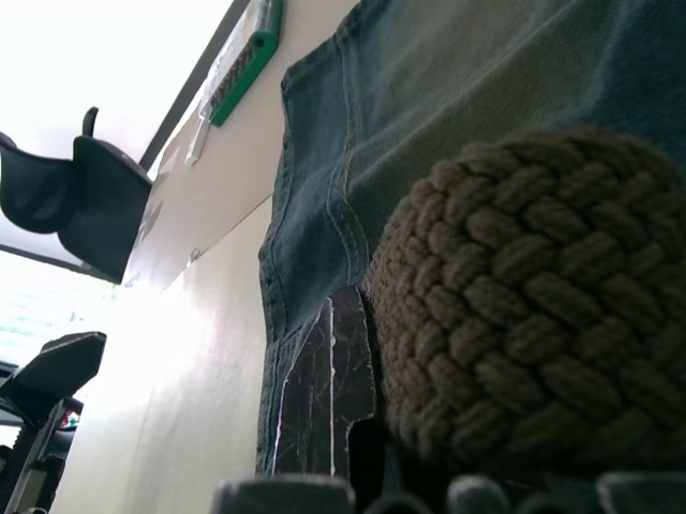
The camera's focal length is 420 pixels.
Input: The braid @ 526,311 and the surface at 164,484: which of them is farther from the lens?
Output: the surface at 164,484
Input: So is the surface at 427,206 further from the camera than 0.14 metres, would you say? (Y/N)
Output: N
